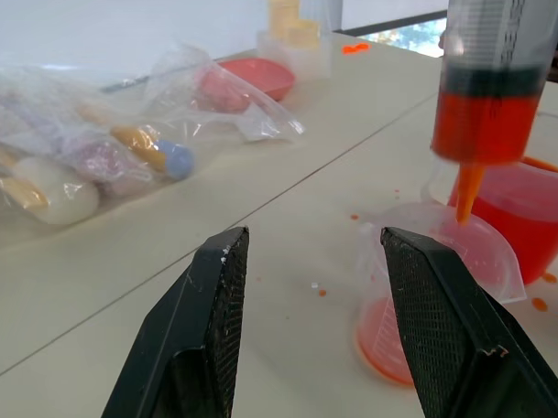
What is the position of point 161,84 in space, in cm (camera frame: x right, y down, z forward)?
(-15.5, -16.5, 47.7)

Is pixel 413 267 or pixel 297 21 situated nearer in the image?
pixel 413 267

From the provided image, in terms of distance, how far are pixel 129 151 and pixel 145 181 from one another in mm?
34

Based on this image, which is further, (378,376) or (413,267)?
(378,376)

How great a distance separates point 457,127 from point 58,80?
42.1 cm

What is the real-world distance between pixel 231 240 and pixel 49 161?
294mm

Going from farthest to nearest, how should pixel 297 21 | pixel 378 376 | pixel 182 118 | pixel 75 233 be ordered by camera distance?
pixel 297 21 > pixel 182 118 > pixel 75 233 > pixel 378 376

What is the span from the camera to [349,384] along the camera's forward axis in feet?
0.714

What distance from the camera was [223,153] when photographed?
423mm

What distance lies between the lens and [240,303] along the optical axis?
85mm

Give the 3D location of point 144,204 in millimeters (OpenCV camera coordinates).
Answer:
(-132, -4, 355)

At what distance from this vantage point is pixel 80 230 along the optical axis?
0.326m

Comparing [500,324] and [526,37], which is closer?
[500,324]

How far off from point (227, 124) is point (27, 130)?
0.197 meters

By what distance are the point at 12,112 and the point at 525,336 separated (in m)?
0.439

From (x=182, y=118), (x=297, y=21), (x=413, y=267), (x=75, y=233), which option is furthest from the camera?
(x=297, y=21)

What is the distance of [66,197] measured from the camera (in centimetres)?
30.2

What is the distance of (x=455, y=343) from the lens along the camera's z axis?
2.47 inches

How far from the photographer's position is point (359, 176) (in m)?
0.390

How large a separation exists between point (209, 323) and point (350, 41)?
794 mm

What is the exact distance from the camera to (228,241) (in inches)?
3.24

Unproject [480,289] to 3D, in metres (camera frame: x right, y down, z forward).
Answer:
(0.038, 0.015, 0.067)

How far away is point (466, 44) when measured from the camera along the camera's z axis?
0.139 meters
